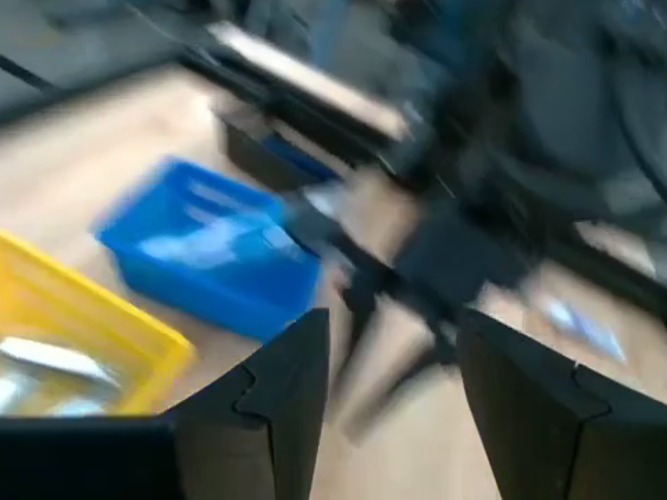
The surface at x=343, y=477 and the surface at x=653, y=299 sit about 49 cm from each other.
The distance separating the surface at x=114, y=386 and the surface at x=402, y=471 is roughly 20 cm.
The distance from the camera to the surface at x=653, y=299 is 55 cm.
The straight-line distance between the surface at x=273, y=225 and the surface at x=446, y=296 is 18 cm.
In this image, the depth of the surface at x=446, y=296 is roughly 23 cm.
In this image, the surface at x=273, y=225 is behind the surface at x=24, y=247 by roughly 9 cm.
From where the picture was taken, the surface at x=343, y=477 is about 30 cm away.
